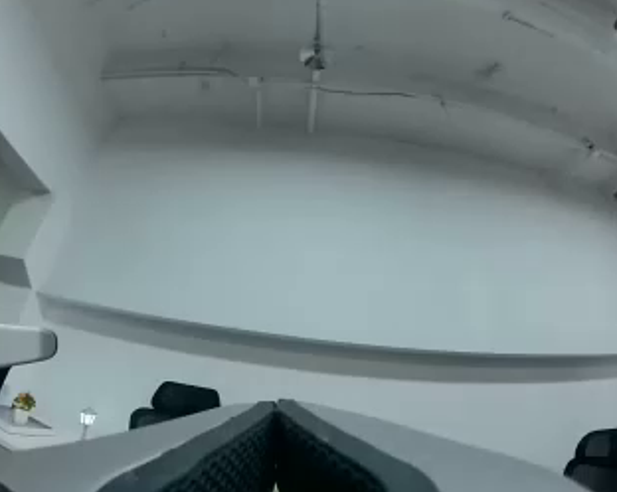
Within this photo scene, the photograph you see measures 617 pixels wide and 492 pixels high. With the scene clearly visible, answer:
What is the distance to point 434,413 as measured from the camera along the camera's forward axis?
1513mm

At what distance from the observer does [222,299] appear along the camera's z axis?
1.57 meters

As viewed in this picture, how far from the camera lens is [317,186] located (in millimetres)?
2036

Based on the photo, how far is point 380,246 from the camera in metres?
1.85

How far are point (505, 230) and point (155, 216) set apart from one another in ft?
8.09

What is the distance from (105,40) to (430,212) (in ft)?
9.33

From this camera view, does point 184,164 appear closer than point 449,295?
No

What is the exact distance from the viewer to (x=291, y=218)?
74.33 inches

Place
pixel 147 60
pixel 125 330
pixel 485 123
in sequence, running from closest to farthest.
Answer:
pixel 125 330
pixel 147 60
pixel 485 123

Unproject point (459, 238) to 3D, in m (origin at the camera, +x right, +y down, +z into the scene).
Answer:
(1.028, -0.057, 1.942)

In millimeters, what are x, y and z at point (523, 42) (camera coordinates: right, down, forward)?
(1581, -1469, 1711)

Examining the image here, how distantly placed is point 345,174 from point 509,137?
58.00 inches

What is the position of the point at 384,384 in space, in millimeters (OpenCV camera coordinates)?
(439, 773, 1575)

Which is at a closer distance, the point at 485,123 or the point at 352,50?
the point at 352,50

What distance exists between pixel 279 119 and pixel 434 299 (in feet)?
5.67

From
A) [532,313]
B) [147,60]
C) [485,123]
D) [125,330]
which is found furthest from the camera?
[485,123]

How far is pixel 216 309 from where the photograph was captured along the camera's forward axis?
5.061 ft

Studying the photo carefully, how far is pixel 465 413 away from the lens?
4.989ft

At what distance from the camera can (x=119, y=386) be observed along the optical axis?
1393 millimetres

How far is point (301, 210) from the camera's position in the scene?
192.5 cm

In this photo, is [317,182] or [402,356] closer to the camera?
[402,356]

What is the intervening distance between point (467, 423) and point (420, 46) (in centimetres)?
248.4

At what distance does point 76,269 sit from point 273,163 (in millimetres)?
1533
